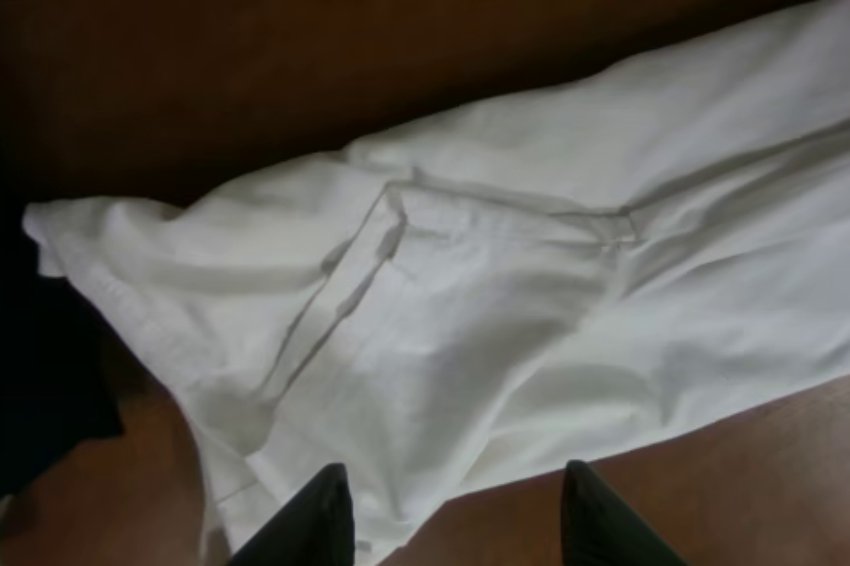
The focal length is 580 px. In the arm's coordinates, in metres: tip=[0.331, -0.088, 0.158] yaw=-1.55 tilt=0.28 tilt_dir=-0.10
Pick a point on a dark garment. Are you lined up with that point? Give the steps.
Dark garment: at (4, 400)
Where the gripper would land: (446, 299)
Gap right in the image ≈ -0.165 m
Gap up in the image ≈ -0.029 m
Image right, in the arm's axes = (cos(yaw), sin(yaw)) = (cos(-1.55), sin(-1.55)) = (0.021, -1.000)
Image up, in the arm's axes = (-sin(yaw), cos(yaw)) = (1.000, 0.021)
Move = gap right * image right + gap up * image up = -0.165 * (0.021, -1.000) + (-0.029) * (1.000, 0.021) = (-0.032, 0.164) m
Target = tip + move = (0.331, -0.088) + (-0.032, 0.164) = (0.299, 0.076) m
Length of the move = sqrt((-0.032)^2 + 0.164^2) = 0.167 m
Lined up (within 0.02 m)? 0.167 >= 0.02, so no
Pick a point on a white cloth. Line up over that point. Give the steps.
White cloth: at (472, 302)
Where the gripper would land: (446, 299)
Gap right in the image ≈ 0.011 m
Gap up in the image ≈ -0.001 m
Image right, in the arm's axes = (cos(yaw), sin(yaw)) = (cos(-1.55), sin(-1.55)) = (0.021, -1.000)
Image up, in the arm's axes = (-sin(yaw), cos(yaw)) = (1.000, 0.021)
Move = gap right * image right + gap up * image up = 0.011 * (0.021, -1.000) + (-0.001) * (1.000, 0.021) = (-0.001, -0.011) m
Target = tip + move = (0.331, -0.088) + (-0.001, -0.011) = (0.330, -0.099) m
Length of the move = sqrt((-0.001)^2 + (-0.011)^2) = 0.011 m
Lined up before the move (within 0.02 m)? 0.011 < 0.02, so yes
